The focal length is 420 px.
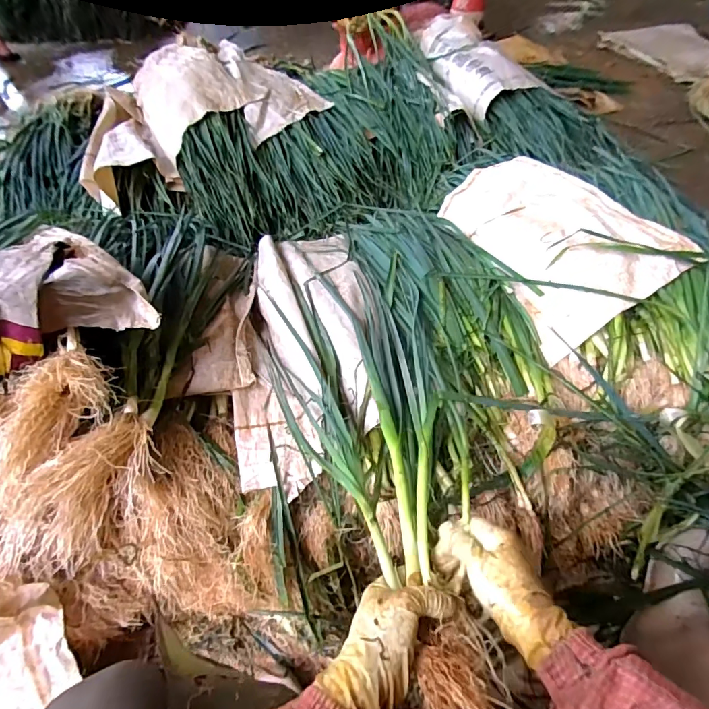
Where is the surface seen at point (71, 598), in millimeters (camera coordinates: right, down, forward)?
(-361, 312, 540)

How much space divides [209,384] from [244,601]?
33.1cm

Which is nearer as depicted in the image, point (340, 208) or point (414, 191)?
point (340, 208)

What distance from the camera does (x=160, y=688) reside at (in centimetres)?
30.3

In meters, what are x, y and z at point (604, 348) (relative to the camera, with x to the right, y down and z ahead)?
(0.404, -0.010, 0.683)

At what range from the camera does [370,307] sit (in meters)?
0.781

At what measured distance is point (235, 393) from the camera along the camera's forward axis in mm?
693

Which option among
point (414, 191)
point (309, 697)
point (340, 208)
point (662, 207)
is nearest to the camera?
point (309, 697)

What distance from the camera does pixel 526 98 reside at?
46.85 inches

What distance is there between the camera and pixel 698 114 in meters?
1.815

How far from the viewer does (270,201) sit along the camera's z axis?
43.62 inches

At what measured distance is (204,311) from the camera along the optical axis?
2.510 feet

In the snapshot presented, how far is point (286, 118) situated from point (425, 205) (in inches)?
17.91

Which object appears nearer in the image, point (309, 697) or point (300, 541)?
point (309, 697)

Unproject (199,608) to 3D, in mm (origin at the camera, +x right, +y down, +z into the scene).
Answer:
(-231, 379, 629)

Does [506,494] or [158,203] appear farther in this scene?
[158,203]

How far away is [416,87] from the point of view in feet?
4.154

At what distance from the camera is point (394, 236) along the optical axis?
0.911m

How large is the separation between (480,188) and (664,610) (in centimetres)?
81.9

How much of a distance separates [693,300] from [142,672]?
2.776ft

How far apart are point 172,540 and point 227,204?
2.675 ft

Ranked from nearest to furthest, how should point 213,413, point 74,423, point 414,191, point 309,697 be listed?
1. point 309,697
2. point 74,423
3. point 213,413
4. point 414,191

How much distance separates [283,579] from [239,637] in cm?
14.1
